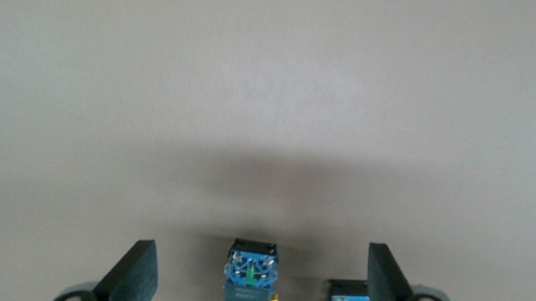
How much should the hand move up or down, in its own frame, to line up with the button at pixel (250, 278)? Go 2.4 inches down.
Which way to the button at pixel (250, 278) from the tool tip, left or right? Left, that's it.
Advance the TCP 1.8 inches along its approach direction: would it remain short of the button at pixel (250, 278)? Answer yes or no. yes
